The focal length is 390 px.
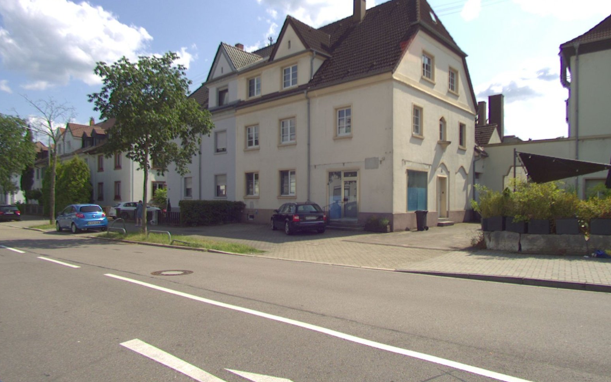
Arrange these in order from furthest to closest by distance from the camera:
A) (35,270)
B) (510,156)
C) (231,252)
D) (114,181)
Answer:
(114,181) → (510,156) → (231,252) → (35,270)

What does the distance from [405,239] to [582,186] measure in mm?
14650

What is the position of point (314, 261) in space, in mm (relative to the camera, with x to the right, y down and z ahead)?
(253, 1865, 10704)

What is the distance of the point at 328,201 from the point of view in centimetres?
2054

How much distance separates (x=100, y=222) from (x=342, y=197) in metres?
12.7

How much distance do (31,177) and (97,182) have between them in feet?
62.4

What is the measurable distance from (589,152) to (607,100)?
3.00 meters

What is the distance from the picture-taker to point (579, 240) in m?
10.3

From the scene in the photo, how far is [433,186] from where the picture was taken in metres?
21.0

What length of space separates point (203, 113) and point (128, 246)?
6620mm

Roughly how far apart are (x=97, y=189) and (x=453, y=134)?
1471 inches

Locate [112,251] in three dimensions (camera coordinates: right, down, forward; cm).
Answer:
(-644, 195, 1310)

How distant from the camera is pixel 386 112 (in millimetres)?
18198

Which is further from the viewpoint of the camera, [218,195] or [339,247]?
[218,195]

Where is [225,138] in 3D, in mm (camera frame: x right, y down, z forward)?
(-5422, -3521, 26936)

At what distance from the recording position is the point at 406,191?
18.8m

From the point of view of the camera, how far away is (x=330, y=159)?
807 inches

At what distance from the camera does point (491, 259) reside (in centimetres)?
1024

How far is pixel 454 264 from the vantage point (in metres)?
9.54

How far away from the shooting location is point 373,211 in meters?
18.7

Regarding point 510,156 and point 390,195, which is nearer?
point 390,195

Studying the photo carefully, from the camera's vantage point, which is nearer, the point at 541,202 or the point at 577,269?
the point at 577,269

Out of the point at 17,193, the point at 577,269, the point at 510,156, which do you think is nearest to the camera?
the point at 577,269
